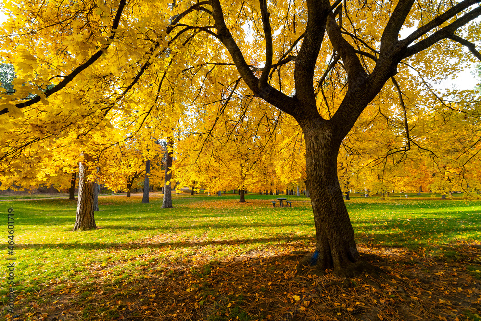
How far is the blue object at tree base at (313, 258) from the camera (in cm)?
342.2
